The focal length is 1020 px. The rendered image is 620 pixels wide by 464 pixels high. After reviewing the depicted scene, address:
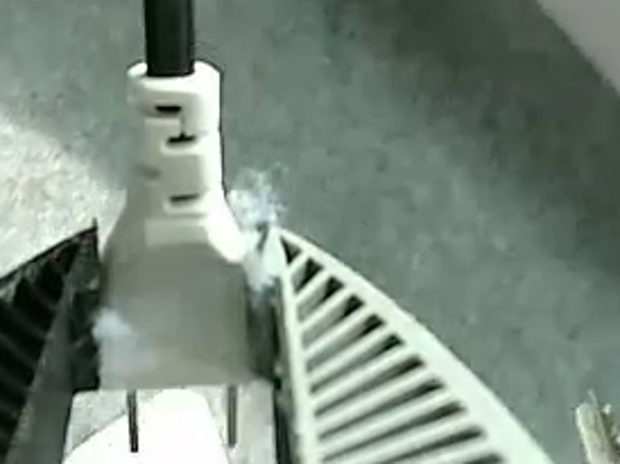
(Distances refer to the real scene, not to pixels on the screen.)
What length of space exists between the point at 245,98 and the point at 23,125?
9.3 centimetres

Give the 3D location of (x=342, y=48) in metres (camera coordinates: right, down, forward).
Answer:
(0.014, -0.075, 0.418)

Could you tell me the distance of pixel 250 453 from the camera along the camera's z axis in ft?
1.18

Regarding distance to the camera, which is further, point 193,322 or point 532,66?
point 532,66

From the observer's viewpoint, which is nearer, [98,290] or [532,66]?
[98,290]

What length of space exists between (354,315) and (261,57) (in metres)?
0.29

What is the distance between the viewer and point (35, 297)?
0.374 ft

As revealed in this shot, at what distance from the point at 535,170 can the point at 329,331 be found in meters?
0.39

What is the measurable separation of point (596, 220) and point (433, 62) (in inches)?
4.84

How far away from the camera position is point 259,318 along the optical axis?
123mm

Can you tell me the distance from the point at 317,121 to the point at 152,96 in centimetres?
29.7

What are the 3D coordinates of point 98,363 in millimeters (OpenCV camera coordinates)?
(-25, 16, 122)

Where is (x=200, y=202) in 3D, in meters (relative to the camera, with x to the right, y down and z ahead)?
(-0.013, -0.003, 0.117)

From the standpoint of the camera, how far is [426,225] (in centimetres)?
43.6

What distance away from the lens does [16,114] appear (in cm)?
31.7

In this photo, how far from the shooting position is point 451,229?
446mm

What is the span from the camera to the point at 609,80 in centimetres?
54.3

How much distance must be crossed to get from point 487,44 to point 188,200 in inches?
15.17

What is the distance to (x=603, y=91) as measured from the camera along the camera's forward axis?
1.761 feet

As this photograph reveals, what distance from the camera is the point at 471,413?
0.10 metres
